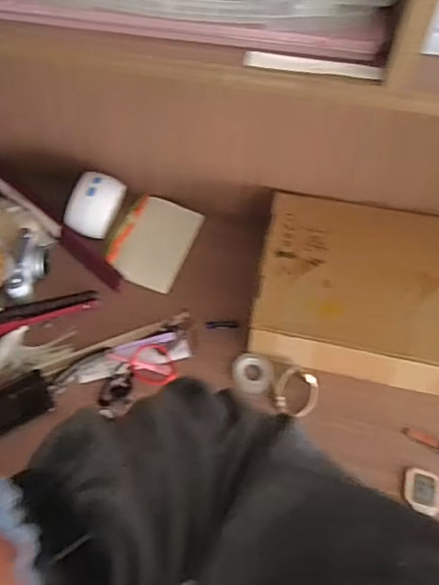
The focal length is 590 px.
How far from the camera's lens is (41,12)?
412 mm

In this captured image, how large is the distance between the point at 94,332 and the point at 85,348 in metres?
0.03

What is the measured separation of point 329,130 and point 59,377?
47.4 cm

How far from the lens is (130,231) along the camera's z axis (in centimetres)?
88.7

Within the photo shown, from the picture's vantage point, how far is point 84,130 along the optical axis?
2.824 feet

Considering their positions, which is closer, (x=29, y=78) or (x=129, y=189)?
(x=29, y=78)

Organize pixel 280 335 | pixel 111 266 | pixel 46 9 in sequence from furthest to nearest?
1. pixel 111 266
2. pixel 280 335
3. pixel 46 9

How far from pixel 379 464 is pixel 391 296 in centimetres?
20.9

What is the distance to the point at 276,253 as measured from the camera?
798 mm

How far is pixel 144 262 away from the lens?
858mm

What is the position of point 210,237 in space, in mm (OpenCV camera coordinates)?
(-17, -86, 898)

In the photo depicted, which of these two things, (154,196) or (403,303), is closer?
(403,303)

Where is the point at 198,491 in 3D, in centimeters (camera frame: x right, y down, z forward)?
(-1.1, 9.1, 28.2)

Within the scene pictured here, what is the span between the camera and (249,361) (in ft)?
2.60

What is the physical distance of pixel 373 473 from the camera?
0.78 m

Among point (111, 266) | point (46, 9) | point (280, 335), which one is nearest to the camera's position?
point (46, 9)

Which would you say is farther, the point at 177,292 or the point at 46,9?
the point at 177,292

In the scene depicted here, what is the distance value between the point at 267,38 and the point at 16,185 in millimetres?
611

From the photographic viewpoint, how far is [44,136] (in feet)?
2.83

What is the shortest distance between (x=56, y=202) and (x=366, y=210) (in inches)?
18.58

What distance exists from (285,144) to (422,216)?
0.20 metres

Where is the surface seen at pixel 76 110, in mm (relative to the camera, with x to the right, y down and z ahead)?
(-214, -273, 838)

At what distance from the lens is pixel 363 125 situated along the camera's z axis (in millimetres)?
733
